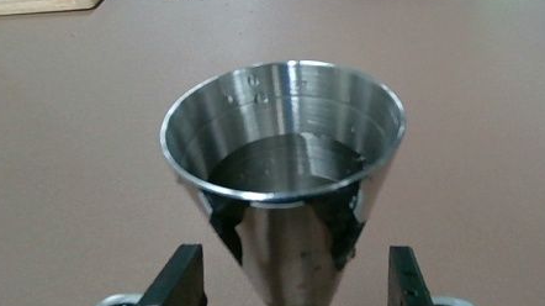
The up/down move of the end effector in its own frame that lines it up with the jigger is 5.1 cm up.
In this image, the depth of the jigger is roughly 11.7 cm.
